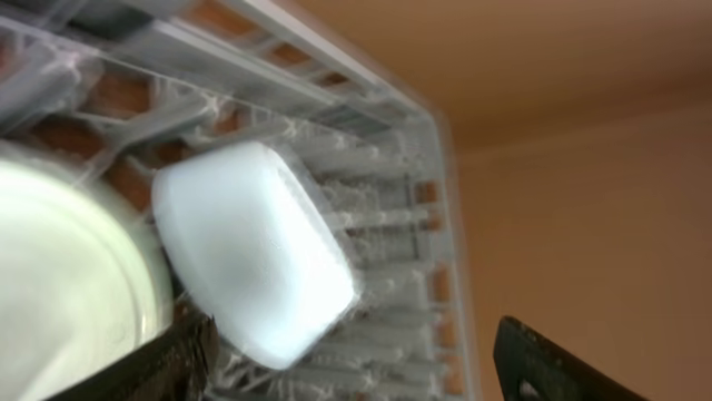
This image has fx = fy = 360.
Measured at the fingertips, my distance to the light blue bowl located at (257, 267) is 0.06 metres.
